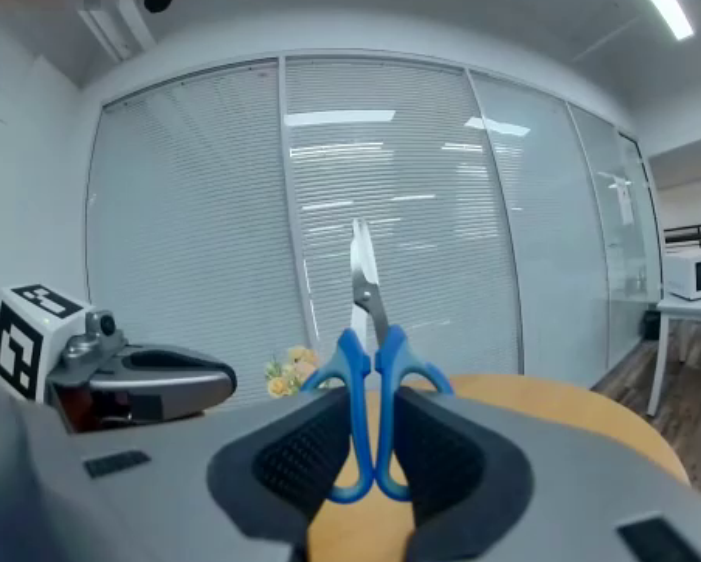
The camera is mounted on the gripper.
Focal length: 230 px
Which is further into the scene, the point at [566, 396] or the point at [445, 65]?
the point at [445, 65]
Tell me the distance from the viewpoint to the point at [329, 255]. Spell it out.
ninety-seven centimetres
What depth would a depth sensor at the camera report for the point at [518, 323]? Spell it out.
one hundred eleven centimetres
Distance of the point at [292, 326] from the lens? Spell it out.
ninety-four centimetres
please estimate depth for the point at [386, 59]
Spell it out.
ninety-eight centimetres
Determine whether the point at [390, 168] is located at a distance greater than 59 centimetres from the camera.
yes
